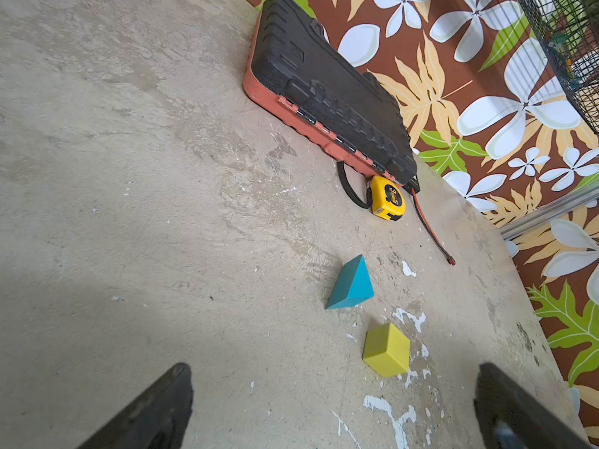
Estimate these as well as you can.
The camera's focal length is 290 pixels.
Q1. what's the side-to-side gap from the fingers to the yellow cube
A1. 4.7 centimetres right

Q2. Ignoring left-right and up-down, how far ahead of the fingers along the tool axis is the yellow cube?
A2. 11.2 centimetres

